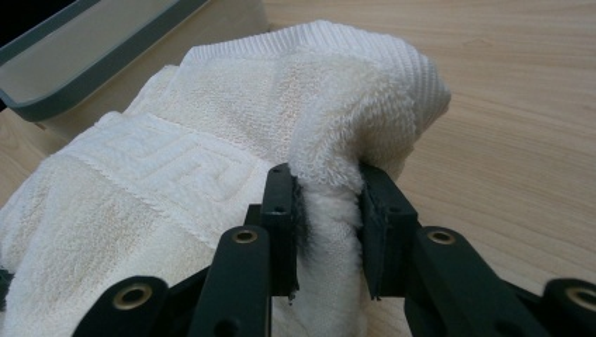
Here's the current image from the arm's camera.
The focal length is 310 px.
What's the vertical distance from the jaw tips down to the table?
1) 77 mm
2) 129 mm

1)

